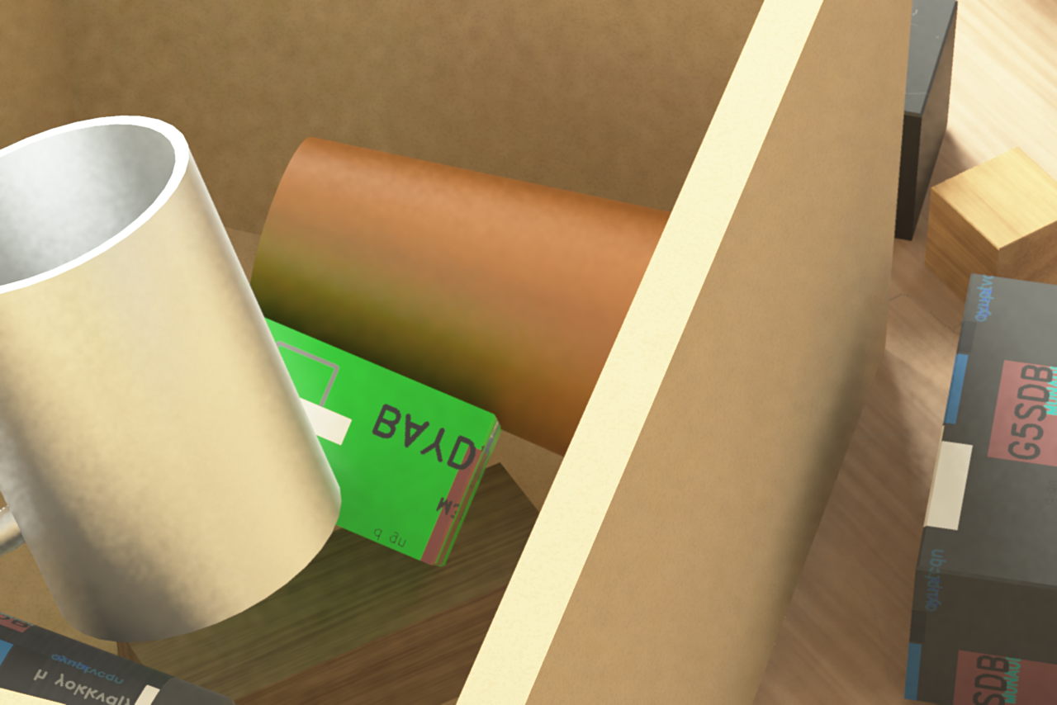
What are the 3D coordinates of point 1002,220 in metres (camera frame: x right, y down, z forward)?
(0.137, -0.038, 1.246)

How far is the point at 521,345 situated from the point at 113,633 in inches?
5.69

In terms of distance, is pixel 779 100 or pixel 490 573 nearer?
pixel 779 100

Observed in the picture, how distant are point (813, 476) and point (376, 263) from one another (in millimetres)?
147

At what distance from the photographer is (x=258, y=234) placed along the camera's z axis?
1.285m

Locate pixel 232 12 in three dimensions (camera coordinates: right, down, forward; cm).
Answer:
(-8.4, -9.7, 122.5)

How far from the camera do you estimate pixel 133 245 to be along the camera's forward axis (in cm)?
96.8

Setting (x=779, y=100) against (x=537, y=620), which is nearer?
(x=537, y=620)

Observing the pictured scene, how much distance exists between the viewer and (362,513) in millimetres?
1074

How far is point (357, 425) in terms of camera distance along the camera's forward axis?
1.076 meters

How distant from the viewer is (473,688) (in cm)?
87.5

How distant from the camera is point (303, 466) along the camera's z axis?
1.019m

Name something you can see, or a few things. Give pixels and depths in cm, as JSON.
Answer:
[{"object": "block", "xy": [994, 224], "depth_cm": 124.5}]

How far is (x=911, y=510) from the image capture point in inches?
47.61

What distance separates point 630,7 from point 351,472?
17.6cm

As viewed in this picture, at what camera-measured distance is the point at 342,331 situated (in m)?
1.120

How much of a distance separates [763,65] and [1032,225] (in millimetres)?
253
